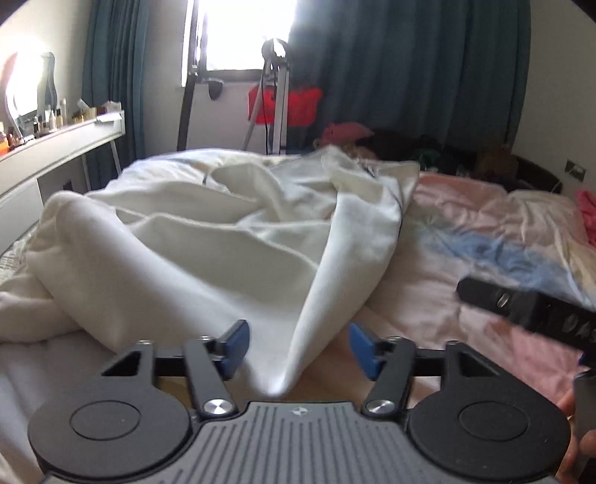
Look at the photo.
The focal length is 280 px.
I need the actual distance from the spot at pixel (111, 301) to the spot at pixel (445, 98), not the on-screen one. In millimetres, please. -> Roughly 2051 millimetres
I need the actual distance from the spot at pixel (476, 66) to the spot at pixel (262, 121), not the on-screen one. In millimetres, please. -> Roughly 1583 millimetres
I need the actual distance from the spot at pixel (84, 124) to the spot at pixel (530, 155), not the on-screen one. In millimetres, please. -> Roughly 2901 millimetres
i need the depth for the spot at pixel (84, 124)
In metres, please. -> Roughly 0.997 metres
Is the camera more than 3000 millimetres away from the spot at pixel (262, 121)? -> Nope
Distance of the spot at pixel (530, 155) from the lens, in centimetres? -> Roughly 144.7 centimetres
